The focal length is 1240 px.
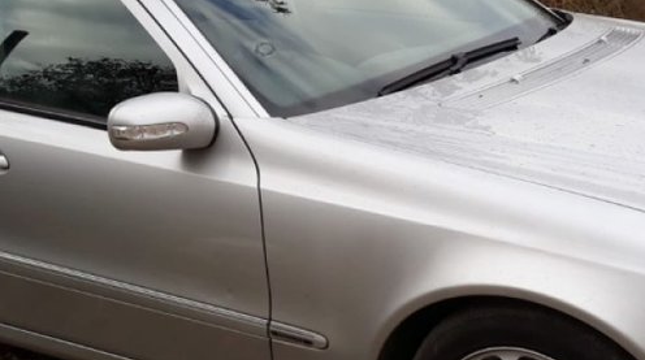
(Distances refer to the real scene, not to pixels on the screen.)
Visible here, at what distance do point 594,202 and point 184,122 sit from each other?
107cm

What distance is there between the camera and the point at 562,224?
2758 mm

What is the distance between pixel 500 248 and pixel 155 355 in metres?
1.26

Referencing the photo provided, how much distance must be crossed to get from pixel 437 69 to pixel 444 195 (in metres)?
0.80

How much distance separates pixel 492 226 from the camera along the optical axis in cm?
283

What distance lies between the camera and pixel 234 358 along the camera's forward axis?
3.42 metres

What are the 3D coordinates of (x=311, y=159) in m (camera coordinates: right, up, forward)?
(-0.03, 0.05, 3.13)

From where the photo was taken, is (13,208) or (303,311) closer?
(303,311)

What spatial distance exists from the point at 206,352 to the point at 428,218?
0.90 meters

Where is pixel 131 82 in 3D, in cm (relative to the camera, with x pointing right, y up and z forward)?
(-54, 28, 354)

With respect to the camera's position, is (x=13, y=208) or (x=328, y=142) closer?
(x=328, y=142)

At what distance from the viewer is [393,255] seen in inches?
117

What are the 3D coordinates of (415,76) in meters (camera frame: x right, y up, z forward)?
(0.26, 0.30, 3.57)

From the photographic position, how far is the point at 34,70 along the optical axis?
12.4 ft

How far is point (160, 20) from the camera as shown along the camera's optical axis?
3520 millimetres

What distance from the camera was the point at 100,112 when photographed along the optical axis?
11.8 ft

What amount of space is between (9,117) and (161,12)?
624 millimetres

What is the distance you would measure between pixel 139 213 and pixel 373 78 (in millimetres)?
760

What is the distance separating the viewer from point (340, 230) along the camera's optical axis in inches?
120

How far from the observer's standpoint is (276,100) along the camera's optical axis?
3.35 meters
